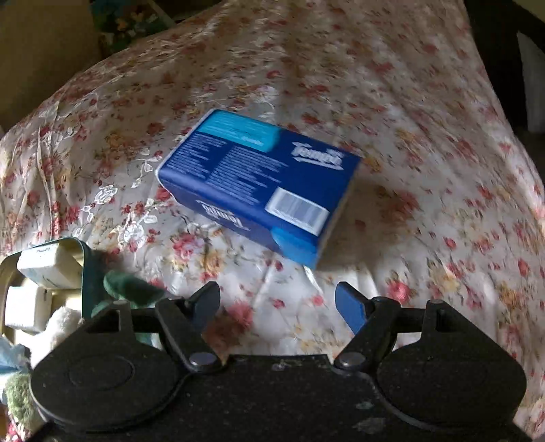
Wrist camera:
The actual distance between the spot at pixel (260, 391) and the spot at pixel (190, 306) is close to 5.8 centimetres.
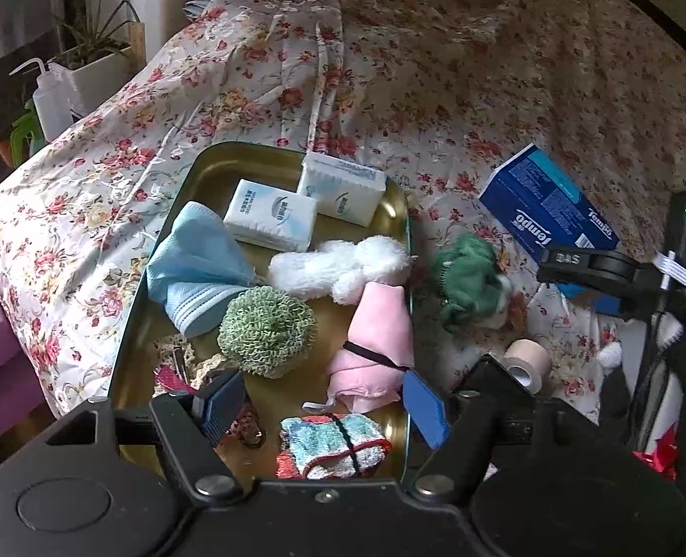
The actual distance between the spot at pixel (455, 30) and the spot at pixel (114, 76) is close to 58.9 centimetres.
